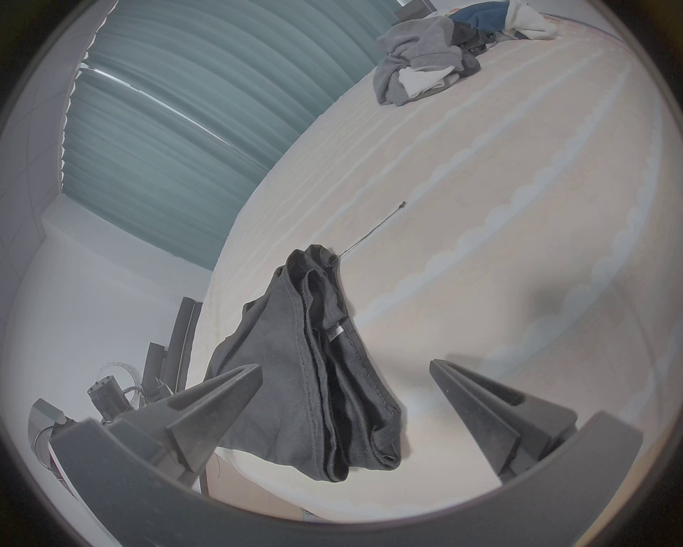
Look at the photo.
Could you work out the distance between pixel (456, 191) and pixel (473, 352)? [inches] 5.0 inches
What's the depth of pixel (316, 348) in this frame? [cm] 13.0 centimetres
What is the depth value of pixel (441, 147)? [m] 0.163 metres
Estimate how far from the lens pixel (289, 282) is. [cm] 17.3 centimetres
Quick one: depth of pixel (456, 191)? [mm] 134 millimetres
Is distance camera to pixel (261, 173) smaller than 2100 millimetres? Yes
